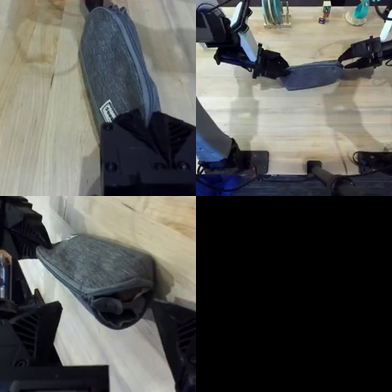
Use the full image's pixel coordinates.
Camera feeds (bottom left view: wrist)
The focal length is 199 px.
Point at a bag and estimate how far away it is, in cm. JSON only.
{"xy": [98, 267], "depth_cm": 22.8}
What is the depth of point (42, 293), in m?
0.66
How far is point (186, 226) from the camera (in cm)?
19.8
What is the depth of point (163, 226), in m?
0.22
